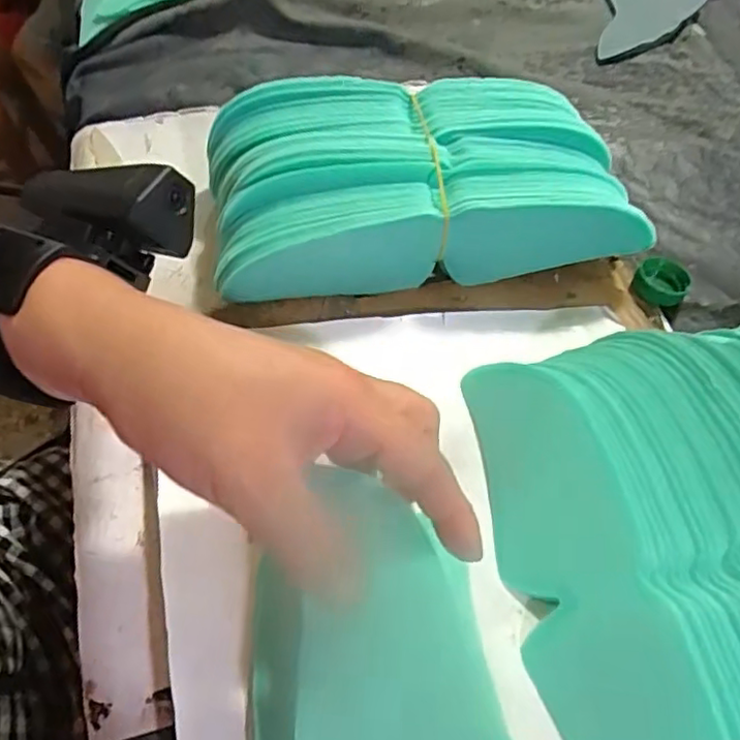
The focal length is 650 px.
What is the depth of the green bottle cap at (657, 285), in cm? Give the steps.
Endpoints: (631, 282), (691, 282)
Real span ≈ 3.7 cm
Span in pixels = 691 - 631 = 60 px
Depth = focal length · real span / span in pixels = 650 · 3.7 / 60 = 40.1 cm
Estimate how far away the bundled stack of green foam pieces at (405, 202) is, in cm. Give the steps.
Endpoints: (218, 249), (653, 224)
Real span ≈ 26.1 cm
Span in pixels = √((653 - 218)² + (249 - 224)²) = 436 px
Depth = focal length · real span / span in pixels = 650 · 26.1 / 436 = 38.9 cm
